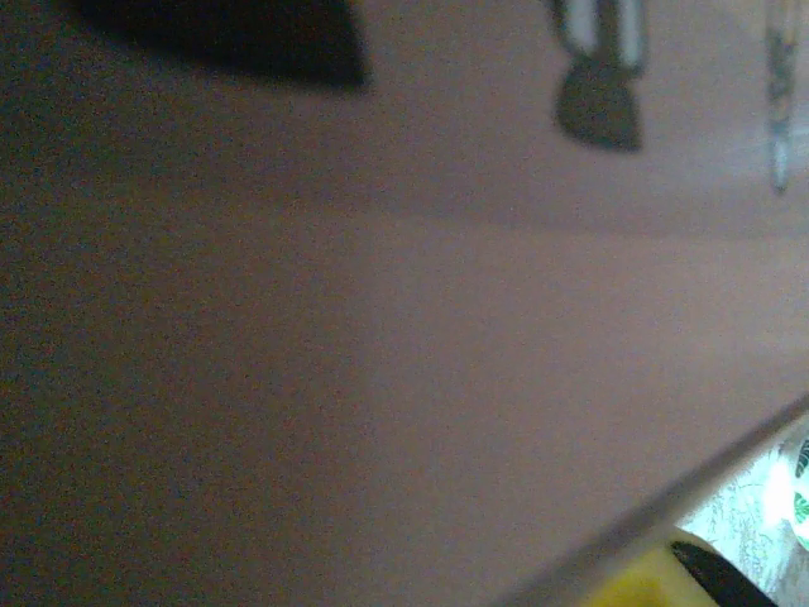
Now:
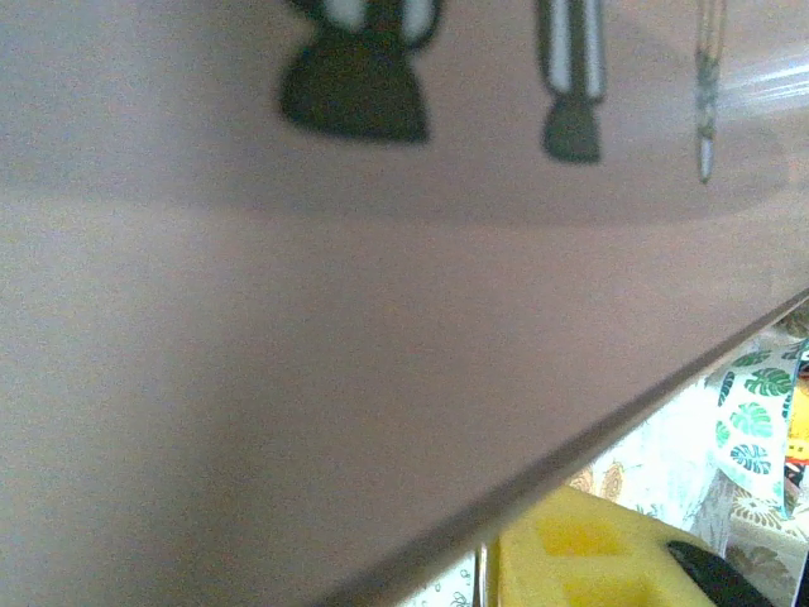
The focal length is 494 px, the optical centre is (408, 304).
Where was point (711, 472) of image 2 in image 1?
[788, 547]
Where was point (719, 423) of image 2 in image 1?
[798, 495]
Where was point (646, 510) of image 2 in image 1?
hidden
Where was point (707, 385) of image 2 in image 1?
[781, 453]
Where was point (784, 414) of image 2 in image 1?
out of view
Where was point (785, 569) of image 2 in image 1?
out of view
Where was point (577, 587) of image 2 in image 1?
on the gripper
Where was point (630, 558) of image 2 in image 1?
on the gripper
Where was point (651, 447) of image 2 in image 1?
[724, 520]
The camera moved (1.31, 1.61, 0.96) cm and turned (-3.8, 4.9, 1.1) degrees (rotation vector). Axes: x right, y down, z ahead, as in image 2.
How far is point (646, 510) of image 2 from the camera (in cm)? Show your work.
In image 1: hidden, so can't triangulate
Depth ≈ 29.3 cm
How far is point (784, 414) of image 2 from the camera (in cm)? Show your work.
In image 1: out of view, so can't triangulate
Depth ≈ 29.3 cm
